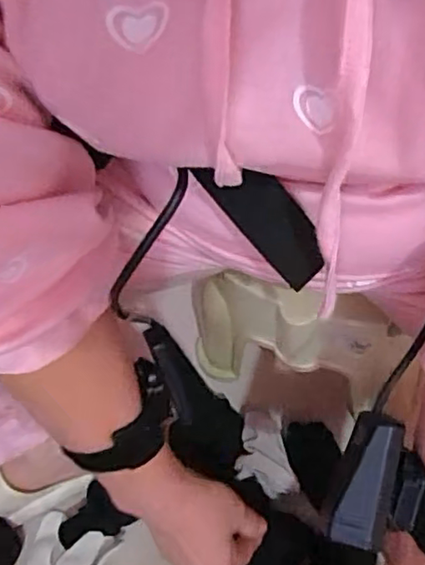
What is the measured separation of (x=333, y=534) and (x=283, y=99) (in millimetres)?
223

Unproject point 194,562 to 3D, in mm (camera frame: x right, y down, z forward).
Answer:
(-13, 220, 474)

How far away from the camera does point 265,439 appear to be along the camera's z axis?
0.62 m

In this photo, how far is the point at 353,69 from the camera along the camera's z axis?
0.20m

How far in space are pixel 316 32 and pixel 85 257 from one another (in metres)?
0.16

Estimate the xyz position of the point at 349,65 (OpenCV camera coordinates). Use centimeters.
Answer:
(4.4, -6.9, 19.5)

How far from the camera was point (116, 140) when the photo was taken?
281mm

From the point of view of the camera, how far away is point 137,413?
398 mm

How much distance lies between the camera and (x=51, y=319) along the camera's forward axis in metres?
0.32

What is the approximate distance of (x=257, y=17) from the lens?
0.22m

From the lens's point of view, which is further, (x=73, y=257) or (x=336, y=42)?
(x=73, y=257)

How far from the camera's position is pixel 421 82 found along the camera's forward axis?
20.7 centimetres

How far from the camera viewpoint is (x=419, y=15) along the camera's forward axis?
19.0cm

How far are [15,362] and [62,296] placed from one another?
44 mm

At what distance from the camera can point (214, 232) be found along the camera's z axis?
1.170 feet

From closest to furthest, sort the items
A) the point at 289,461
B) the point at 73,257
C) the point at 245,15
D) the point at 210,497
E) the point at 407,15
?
the point at 407,15 < the point at 245,15 < the point at 73,257 < the point at 210,497 < the point at 289,461

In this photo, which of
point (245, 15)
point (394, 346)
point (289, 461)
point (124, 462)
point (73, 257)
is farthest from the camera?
point (289, 461)

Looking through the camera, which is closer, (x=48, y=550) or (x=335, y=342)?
(x=335, y=342)

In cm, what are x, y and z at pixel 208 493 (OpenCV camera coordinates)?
(-0.2, 16.3, 46.8)

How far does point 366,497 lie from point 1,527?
44.8 cm

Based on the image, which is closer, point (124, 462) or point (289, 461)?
point (124, 462)

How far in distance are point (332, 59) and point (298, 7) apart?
2.2 centimetres
